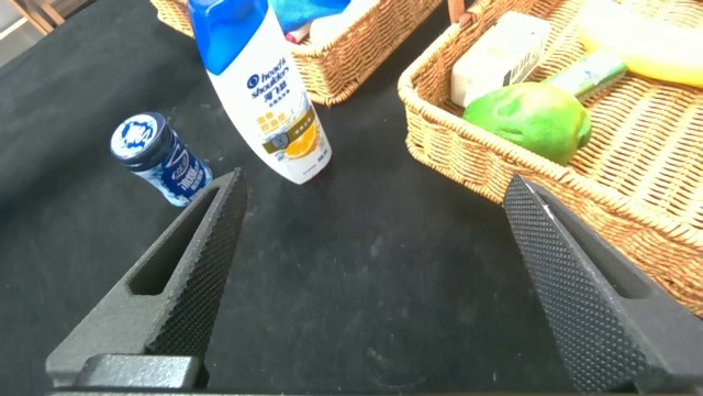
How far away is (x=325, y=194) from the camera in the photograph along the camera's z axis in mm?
311

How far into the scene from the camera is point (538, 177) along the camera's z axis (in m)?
0.220

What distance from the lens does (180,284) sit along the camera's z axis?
0.261 feet

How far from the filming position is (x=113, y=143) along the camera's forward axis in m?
0.289

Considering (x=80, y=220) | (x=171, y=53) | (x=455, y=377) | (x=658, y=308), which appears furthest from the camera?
(x=171, y=53)

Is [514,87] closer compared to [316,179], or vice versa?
[514,87]

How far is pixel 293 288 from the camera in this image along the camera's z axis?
27.5 cm

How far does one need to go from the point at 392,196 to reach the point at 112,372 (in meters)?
0.249

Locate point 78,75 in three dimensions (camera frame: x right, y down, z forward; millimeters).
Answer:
(-389, -182, 507)

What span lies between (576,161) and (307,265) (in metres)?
0.221

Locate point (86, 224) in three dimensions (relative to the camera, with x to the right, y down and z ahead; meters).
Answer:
(-0.267, 0.023, 0.359)

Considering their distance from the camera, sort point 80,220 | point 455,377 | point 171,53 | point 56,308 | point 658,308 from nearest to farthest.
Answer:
point 658,308, point 455,377, point 56,308, point 80,220, point 171,53

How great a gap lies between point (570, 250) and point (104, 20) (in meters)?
0.732

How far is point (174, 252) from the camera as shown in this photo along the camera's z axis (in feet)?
0.293

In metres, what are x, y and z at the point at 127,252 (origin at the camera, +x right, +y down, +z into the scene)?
(-0.206, 0.047, 0.329)

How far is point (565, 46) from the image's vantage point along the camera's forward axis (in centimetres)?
32.5

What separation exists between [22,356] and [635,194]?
49.8cm

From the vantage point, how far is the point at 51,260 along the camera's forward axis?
347mm

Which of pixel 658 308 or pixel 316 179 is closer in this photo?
pixel 658 308

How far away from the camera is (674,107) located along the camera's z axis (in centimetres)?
27.0

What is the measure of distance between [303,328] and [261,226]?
0.097 meters

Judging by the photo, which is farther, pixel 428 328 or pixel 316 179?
pixel 316 179

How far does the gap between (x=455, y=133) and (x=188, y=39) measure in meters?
0.425
